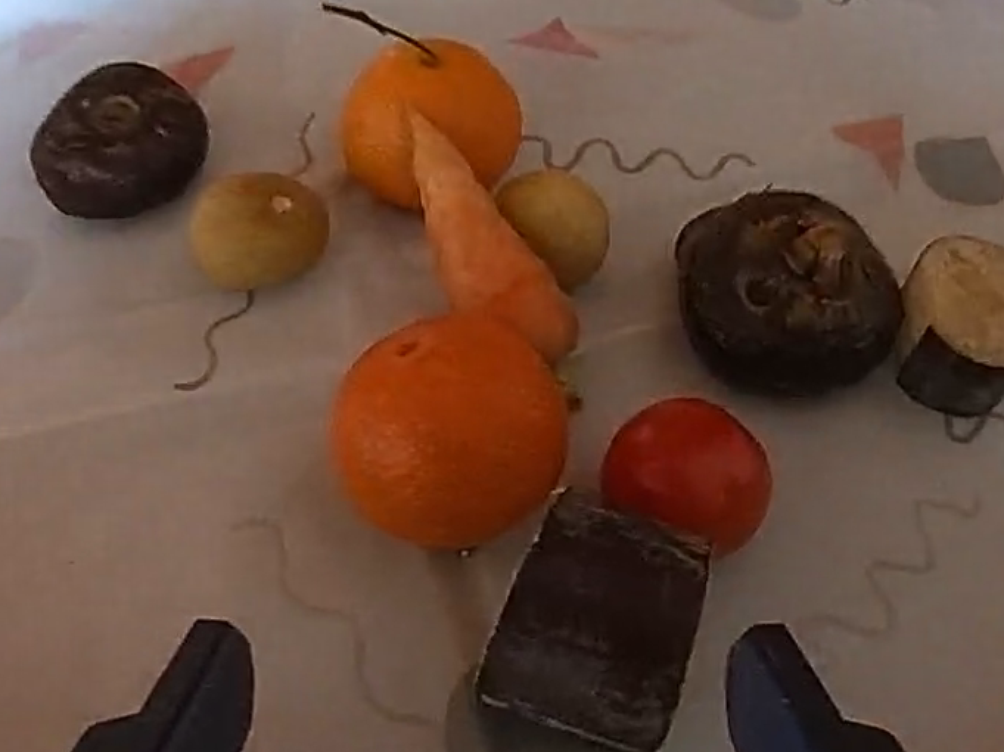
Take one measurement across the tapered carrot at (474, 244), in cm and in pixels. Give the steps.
Physical size: about 1.7 cm
Edge pixels: (435, 275), (506, 220)
Size in pixels = sqrt((506 - 435)^2 + (275 - 220)^2) = 90 px
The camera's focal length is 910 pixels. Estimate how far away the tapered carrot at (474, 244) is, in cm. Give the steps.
Depth = focal length * physical size / size in pixels = 910 * 1.7 / 90 = 17.2 cm
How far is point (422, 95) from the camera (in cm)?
18.2
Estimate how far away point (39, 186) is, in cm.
20.3
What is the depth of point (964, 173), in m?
0.215
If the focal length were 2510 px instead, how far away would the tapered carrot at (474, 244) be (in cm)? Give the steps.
Depth = focal length * physical size / size in pixels = 2510 * 1.7 / 90 = 47.4 cm
